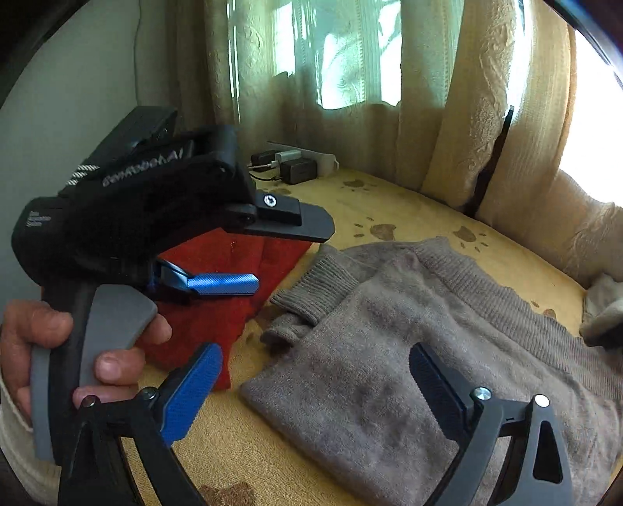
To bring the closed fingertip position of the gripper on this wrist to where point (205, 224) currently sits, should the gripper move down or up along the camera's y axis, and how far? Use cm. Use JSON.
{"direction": "up", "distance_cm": 5.5}

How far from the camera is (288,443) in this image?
0.434 ft

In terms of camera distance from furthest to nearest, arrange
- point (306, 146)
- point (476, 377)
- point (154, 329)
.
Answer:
point (306, 146) → point (476, 377) → point (154, 329)

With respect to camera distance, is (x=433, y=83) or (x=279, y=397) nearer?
(x=279, y=397)

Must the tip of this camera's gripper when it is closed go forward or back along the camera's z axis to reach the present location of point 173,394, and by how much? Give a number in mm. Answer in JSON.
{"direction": "back", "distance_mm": 66}

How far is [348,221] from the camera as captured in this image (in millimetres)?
333

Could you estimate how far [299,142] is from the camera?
577 mm

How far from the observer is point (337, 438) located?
0.410 ft

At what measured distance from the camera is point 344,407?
0.141 m

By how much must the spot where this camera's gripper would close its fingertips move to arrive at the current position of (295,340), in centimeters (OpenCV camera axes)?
(-1.5, 1.1, 3.7)

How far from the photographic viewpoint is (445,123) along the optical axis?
25.7cm

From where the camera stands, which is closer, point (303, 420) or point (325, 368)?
point (303, 420)

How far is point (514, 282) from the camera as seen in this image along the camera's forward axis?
23.0cm

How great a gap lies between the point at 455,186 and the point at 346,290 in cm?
27.3

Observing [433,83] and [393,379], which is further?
[433,83]

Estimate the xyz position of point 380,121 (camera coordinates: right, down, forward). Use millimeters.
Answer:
(129, -300, 389)

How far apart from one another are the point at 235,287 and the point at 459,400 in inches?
6.78

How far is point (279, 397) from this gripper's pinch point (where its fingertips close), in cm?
5.8

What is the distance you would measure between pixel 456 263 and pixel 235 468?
0.274 meters

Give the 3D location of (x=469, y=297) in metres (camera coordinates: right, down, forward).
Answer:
(0.154, 0.023, 0.203)

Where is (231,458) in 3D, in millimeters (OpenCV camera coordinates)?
(-57, 126, 121)

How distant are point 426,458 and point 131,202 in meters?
0.196

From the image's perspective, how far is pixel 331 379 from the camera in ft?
0.500

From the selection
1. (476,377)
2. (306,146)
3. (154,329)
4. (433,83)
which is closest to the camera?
(154,329)

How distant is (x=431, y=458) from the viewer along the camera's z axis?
0.104 m

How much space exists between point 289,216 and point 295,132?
599mm

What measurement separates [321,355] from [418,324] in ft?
0.262
